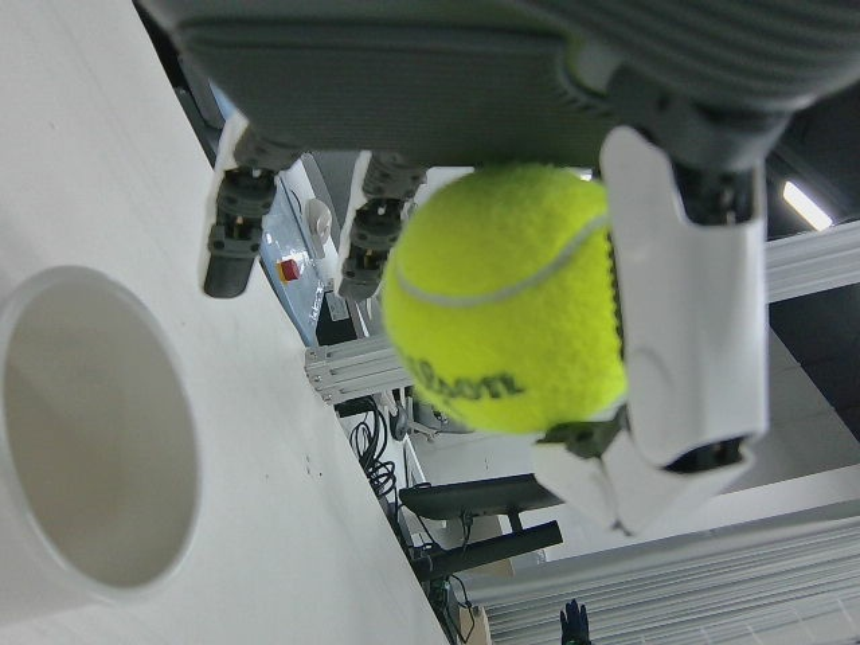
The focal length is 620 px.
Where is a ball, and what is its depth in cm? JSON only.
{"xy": [500, 285], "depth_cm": 10.6}
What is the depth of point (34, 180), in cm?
31.4
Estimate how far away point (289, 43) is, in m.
0.08
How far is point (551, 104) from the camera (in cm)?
9.1
